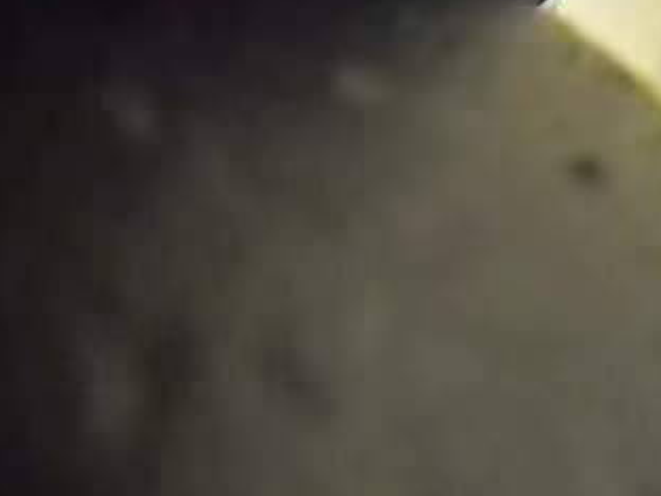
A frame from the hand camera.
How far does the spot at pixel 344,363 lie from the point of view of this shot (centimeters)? 4.4
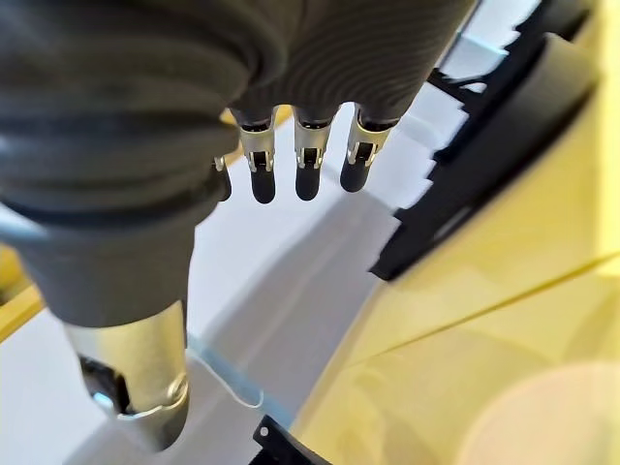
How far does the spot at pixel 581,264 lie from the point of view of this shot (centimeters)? 18.6
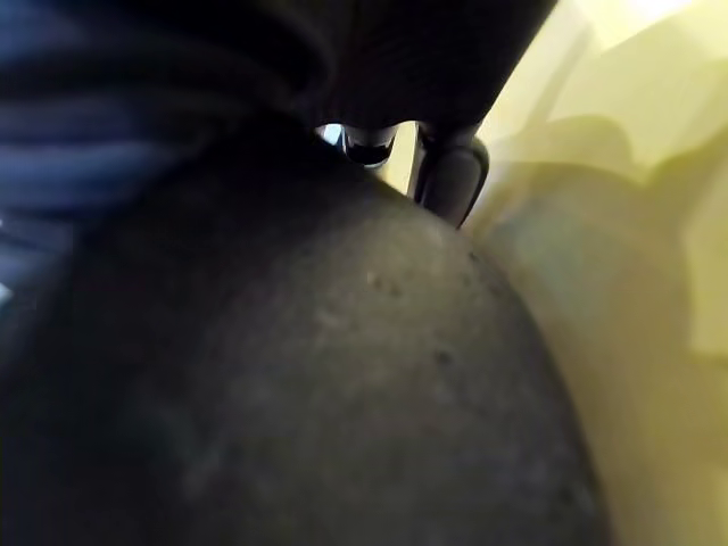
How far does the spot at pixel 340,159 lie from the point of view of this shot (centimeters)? 6.3
